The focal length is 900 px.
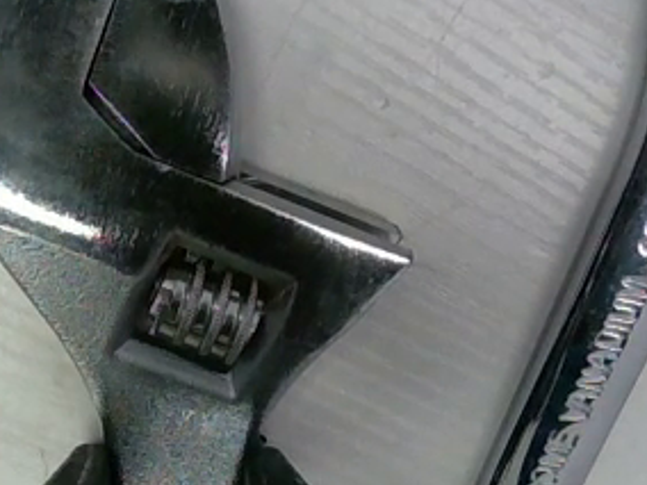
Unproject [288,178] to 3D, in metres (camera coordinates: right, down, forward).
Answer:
(-0.005, -0.009, 0.130)

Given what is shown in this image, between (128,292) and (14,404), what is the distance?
0.035 metres

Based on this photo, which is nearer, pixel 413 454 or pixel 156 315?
pixel 156 315

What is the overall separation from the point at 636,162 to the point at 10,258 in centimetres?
8.7

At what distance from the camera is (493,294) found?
0.140 metres

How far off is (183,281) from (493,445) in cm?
6.2

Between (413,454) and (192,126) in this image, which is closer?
(192,126)

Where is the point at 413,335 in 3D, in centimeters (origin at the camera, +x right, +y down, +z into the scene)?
(1.3, 1.5, 14.1)

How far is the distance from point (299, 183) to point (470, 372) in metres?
0.041

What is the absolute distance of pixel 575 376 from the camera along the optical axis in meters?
0.143

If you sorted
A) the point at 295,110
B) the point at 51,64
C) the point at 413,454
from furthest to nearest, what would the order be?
the point at 413,454 → the point at 295,110 → the point at 51,64

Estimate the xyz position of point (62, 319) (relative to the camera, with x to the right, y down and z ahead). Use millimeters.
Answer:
(-36, 10, 119)

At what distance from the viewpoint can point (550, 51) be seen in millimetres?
129

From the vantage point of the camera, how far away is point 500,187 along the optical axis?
135 millimetres

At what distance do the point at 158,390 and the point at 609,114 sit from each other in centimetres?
7.3

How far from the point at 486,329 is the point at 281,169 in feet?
0.133

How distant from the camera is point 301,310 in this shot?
12.3cm

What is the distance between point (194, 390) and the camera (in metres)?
0.127

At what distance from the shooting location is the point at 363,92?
0.128m

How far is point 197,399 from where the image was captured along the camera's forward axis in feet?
0.419

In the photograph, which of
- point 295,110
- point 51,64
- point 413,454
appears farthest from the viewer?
point 413,454

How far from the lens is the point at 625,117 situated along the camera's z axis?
0.134m
